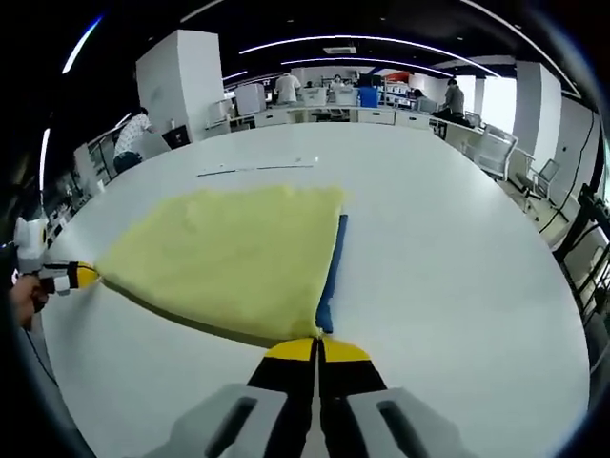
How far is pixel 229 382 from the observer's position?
104 mm

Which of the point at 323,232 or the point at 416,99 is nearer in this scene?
the point at 323,232

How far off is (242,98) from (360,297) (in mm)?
2477

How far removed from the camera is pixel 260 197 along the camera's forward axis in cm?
27.8

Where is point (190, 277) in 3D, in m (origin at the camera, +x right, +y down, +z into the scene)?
(-0.122, 0.032, 0.169)

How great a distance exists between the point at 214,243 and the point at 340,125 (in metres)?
0.742

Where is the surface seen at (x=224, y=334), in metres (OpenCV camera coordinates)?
(-0.068, 0.068, 0.132)

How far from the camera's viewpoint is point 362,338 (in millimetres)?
126

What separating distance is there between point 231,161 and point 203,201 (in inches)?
8.66

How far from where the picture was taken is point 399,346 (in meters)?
0.117

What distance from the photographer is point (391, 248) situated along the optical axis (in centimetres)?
18.9

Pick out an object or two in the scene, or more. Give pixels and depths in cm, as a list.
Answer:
- template [331, 277]: 16.3 cm

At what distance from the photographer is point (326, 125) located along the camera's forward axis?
0.728m

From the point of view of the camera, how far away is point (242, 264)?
17.6 cm

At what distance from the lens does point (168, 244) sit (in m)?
0.213

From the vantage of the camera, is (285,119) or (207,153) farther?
(285,119)

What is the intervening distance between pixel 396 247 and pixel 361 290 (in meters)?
0.064

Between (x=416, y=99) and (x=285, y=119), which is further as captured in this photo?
(x=416, y=99)
